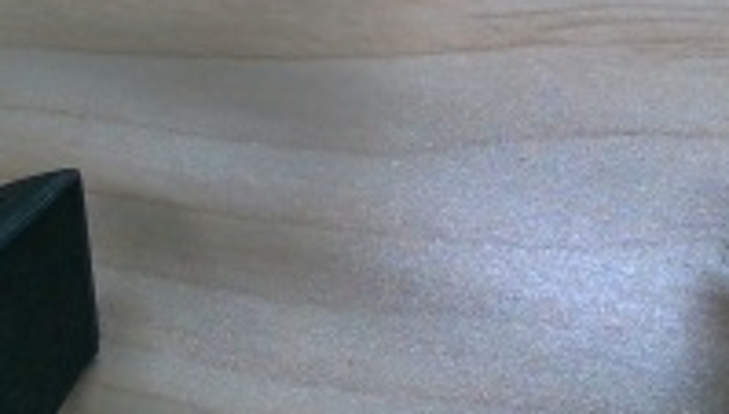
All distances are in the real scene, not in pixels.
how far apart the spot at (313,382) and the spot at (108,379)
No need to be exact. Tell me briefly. Looks like 3 cm.
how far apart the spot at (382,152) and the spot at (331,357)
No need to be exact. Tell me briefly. Looks like 3 cm.
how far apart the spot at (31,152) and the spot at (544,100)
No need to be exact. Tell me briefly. Looks like 9 cm.
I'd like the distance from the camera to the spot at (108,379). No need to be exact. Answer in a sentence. I'd estimate 12 cm.
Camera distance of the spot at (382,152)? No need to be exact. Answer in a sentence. It's 13 cm away.
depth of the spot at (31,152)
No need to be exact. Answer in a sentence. It's roughly 13 cm from the lens.
